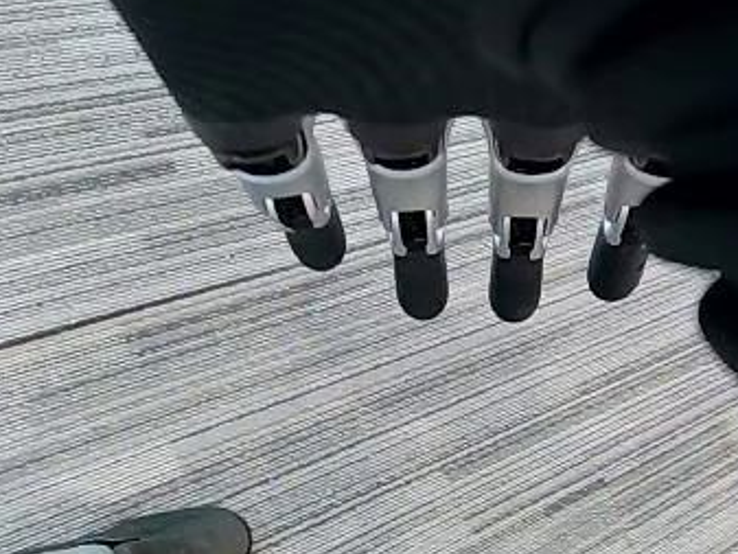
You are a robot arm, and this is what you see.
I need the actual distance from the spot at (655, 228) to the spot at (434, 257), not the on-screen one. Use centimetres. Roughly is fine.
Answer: about 12 cm
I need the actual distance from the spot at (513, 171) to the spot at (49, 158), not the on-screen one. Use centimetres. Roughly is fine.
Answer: about 49 cm
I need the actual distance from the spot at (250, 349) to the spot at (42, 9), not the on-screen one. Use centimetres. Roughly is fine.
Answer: about 29 cm
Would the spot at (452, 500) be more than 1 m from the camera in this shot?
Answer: no
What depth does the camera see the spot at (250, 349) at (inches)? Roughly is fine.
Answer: about 22 in
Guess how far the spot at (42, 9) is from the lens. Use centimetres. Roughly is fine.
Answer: about 60 cm
